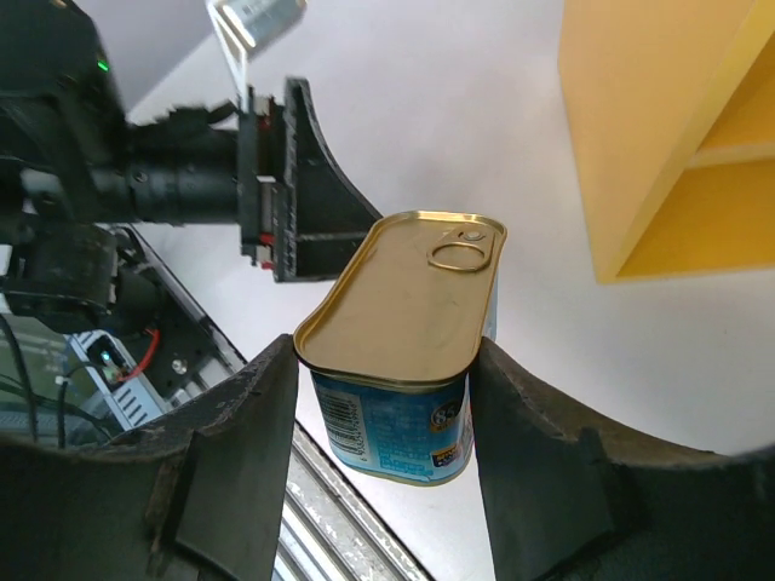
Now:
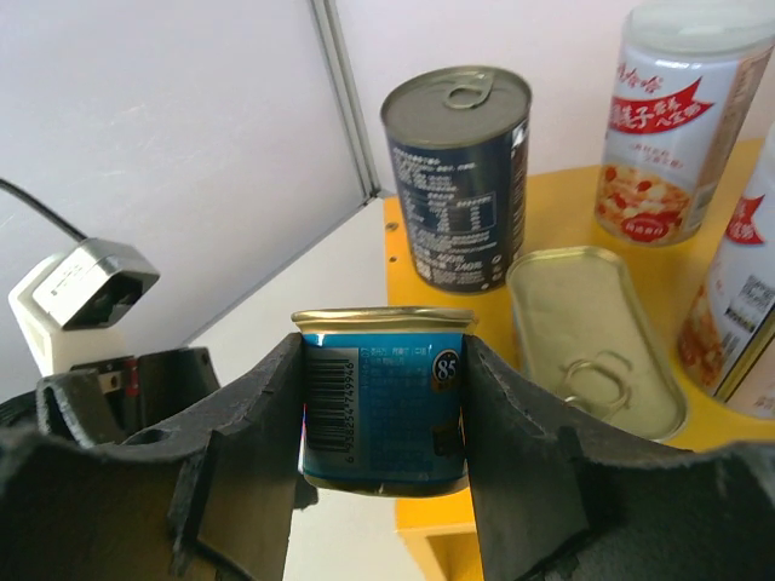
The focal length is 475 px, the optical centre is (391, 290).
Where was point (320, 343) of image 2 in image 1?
moved
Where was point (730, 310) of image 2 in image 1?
out of view
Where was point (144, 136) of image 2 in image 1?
out of view
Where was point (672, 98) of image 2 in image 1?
out of view
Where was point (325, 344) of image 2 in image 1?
moved
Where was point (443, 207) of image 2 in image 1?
out of view
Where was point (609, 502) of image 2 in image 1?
on the gripper
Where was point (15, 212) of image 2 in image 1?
out of view
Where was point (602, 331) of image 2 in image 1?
out of view
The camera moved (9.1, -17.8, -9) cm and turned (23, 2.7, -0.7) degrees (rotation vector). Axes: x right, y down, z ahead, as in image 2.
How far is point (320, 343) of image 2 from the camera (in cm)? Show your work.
In image 1: it moved, so can't triangulate
Depth ≈ 12.8 cm
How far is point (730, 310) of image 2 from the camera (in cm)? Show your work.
In image 1: out of view, so can't triangulate
Depth ≈ 18.7 cm
